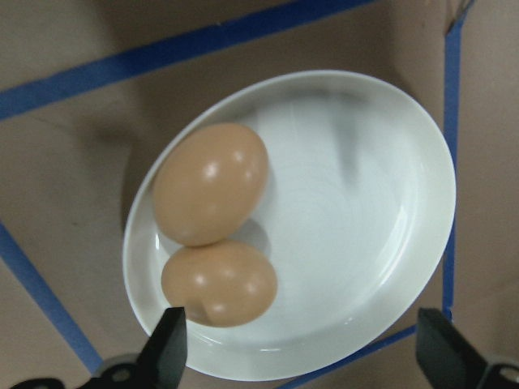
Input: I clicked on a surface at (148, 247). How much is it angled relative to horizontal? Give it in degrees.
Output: 24°
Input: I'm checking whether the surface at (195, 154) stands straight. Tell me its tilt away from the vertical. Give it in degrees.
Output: 44°
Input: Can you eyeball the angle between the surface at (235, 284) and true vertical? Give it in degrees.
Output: 64°
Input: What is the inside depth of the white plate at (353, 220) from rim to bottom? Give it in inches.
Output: 0.6 in
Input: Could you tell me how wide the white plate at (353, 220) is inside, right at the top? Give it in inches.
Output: 7.1 in
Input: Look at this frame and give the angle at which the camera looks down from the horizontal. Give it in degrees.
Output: 59°
